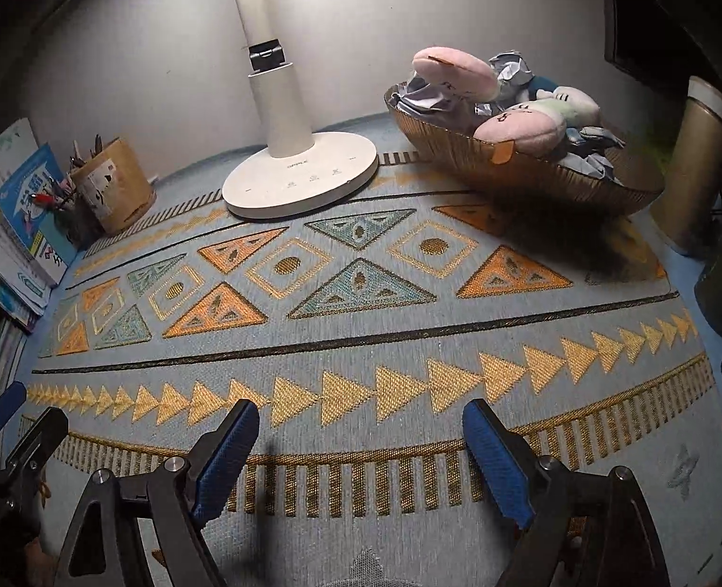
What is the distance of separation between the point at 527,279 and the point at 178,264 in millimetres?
273

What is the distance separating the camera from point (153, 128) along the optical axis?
279 mm

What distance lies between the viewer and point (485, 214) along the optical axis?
20.7 centimetres

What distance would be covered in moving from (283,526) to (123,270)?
0.30 m

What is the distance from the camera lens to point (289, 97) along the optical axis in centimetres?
22.9

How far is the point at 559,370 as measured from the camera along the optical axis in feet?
0.41

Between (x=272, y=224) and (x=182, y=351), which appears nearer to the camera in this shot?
(x=182, y=351)

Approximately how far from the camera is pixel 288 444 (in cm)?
12.2

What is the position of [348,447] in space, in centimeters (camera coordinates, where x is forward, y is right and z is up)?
(11.8, -0.6, -6.9)

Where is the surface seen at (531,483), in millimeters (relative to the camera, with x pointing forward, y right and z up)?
(56, 47, -50)

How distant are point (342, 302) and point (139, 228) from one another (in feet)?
1.01

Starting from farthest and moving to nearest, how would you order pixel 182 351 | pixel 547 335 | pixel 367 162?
pixel 367 162
pixel 182 351
pixel 547 335

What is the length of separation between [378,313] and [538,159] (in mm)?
126

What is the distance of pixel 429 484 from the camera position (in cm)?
10.3

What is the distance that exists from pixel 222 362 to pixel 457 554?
0.16m

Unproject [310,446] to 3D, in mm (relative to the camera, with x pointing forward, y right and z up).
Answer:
(120, -23, -70)

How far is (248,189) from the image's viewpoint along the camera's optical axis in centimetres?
24.5

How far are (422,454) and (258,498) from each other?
0.08 meters

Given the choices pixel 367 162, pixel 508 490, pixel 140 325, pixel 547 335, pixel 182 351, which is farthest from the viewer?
pixel 367 162

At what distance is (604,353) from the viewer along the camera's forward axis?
12.5cm

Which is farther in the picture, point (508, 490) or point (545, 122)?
point (545, 122)

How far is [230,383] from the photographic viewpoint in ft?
0.48

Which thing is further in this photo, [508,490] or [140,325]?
[140,325]
